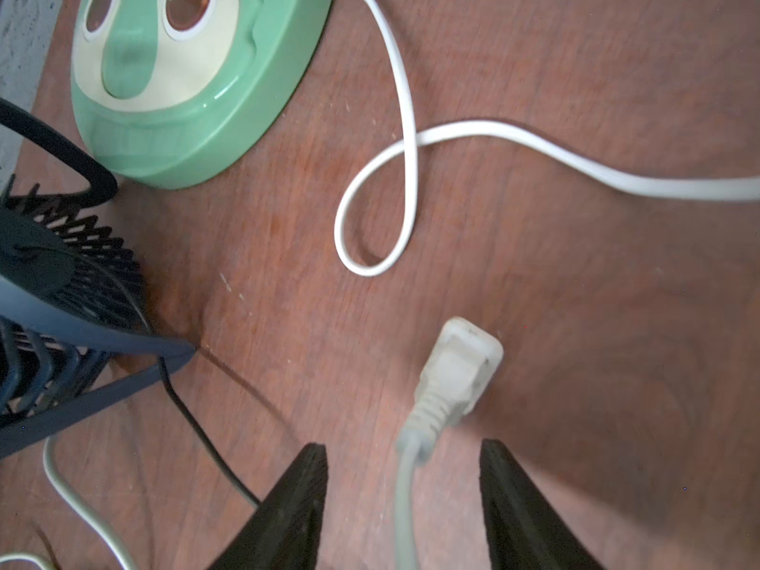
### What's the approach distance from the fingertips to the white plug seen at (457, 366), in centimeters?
2 cm

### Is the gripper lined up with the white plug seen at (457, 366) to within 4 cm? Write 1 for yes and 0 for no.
1

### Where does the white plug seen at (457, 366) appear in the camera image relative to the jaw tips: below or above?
above

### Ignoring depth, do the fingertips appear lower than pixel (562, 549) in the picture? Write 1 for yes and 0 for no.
0

